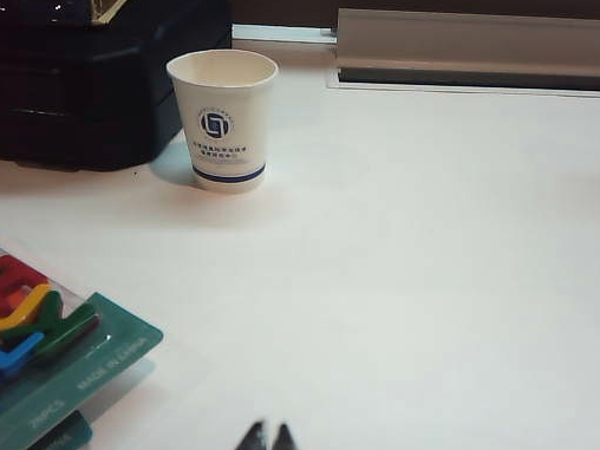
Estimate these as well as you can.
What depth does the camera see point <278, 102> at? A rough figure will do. 54 cm.
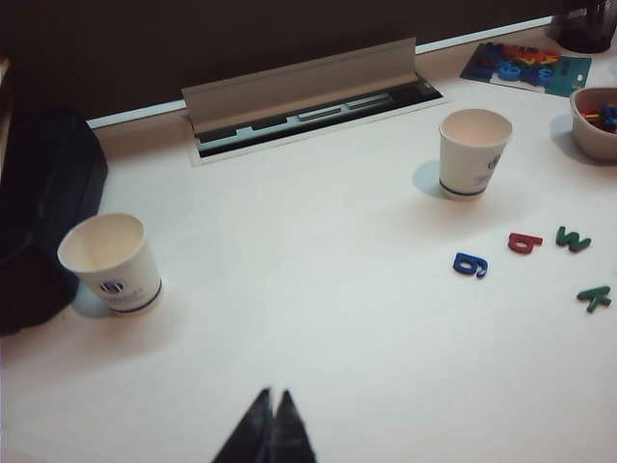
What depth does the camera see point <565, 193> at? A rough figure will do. 51 cm.
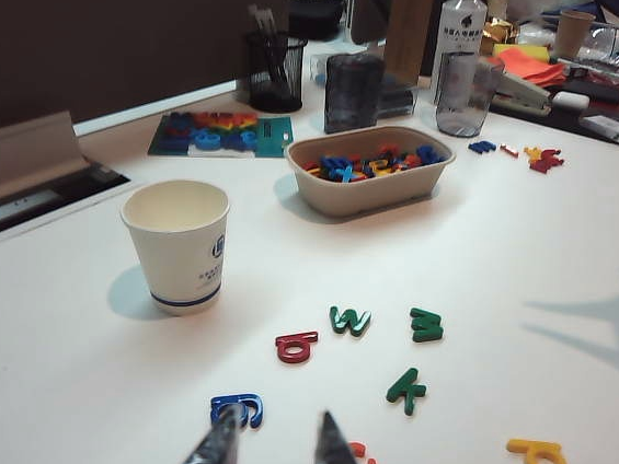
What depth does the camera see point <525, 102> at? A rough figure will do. 80 cm.
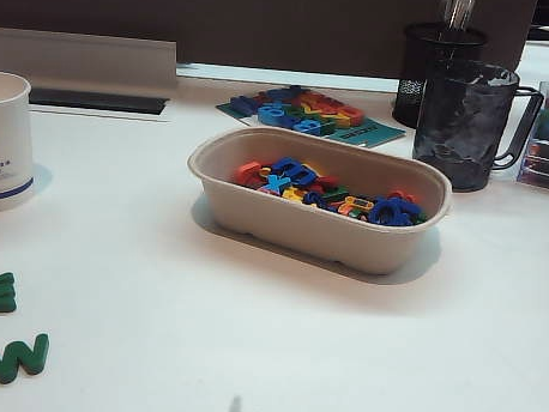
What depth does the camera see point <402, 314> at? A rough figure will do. 33 cm.
